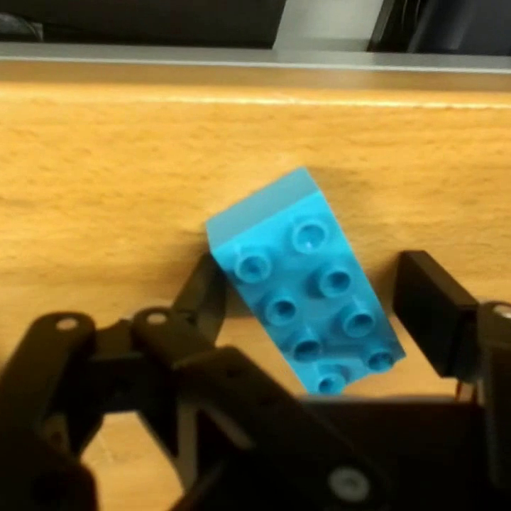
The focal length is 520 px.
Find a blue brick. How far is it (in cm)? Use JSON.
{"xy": [280, 249], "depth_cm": 14.6}
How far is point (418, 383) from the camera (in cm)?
20.3
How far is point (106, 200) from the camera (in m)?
0.154
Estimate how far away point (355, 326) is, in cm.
15.8
